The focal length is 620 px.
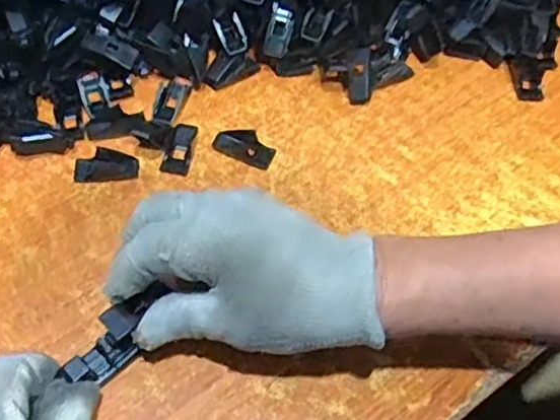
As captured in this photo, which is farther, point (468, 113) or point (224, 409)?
point (468, 113)

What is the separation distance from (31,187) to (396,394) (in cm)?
25.7

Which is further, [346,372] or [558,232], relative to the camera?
[346,372]

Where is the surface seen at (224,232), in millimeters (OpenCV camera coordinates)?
(-25, 10, 280)

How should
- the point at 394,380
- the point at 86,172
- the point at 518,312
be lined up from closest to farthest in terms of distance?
1. the point at 518,312
2. the point at 394,380
3. the point at 86,172

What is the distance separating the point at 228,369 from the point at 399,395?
9.2 cm

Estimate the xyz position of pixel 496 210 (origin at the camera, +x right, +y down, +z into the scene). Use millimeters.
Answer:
(140, 0, 410)

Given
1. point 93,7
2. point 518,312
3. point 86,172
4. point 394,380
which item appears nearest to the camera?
point 518,312

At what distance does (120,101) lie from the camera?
43.9 centimetres

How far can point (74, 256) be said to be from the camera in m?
0.366

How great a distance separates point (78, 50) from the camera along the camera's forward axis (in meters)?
0.442

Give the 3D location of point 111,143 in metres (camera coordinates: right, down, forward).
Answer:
(-0.116, -0.045, 0.419)

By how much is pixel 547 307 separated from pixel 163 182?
237mm

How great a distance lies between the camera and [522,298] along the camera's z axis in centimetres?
29.2

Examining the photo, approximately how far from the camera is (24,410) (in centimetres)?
26.0

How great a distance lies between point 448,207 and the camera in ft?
1.344

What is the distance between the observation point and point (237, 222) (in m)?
0.284

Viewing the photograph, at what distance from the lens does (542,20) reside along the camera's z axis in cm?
49.4

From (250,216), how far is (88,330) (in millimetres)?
123

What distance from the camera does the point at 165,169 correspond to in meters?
0.407

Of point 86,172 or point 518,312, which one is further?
point 86,172

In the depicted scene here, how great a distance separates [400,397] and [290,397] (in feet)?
0.192

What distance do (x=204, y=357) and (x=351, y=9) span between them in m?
0.290
